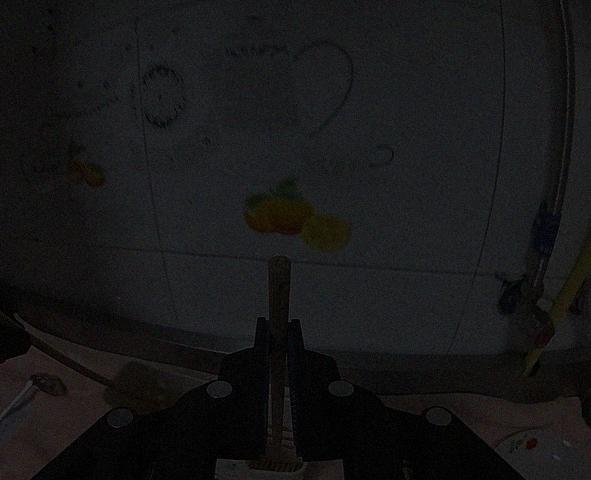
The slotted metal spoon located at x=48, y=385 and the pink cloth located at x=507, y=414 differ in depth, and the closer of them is the pink cloth.
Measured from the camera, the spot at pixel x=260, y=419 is 7.1 centimeters away.
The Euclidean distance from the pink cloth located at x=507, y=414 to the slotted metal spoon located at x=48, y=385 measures 66.0 centimeters.
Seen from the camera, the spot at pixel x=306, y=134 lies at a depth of 25.7 centimeters.
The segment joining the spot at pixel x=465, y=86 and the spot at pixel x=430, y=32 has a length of 5.3 centimeters.
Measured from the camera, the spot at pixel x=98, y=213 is 32.3 centimeters away.
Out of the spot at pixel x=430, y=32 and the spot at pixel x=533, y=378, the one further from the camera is the spot at pixel x=533, y=378.
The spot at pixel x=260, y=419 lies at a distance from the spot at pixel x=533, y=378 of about 41.4 centimeters.
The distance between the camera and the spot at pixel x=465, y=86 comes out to 21.5 centimeters.
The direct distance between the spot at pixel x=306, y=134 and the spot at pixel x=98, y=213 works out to 25.6 centimeters.
